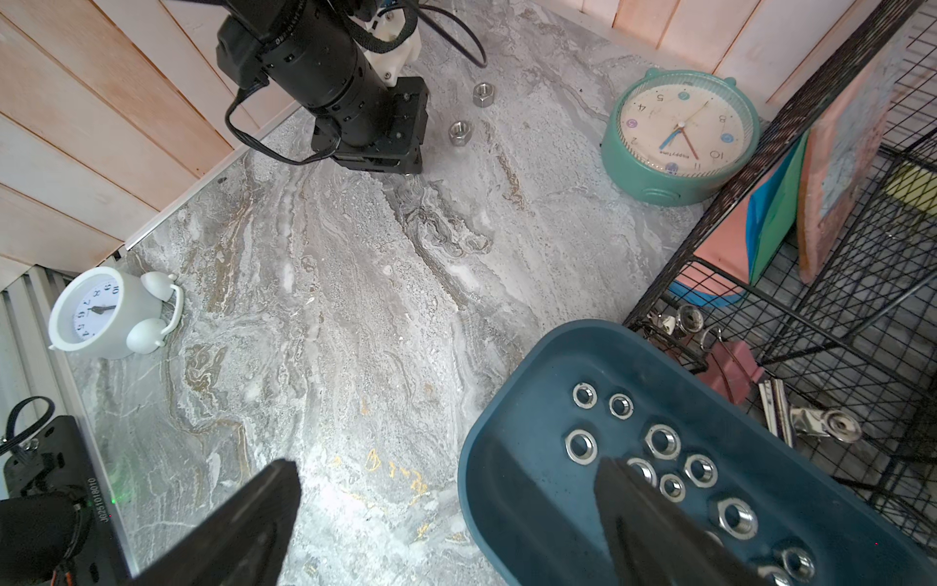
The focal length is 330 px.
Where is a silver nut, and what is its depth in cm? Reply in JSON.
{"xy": [483, 94], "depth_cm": 40.1}
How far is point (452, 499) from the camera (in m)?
0.267
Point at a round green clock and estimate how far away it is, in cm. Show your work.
Position in the image: (684, 131)
Opposite edges: (669, 205), (693, 71)
Size in pixels = sqrt((693 - 669)^2 + (205 - 71)^2) = 136 px
Physical size: about 12.9 cm
Distance from the camera = focal length * physical size / size in pixels = 330 * 12.9 / 136 = 31.3 cm
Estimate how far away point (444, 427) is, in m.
0.286
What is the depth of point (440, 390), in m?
0.297
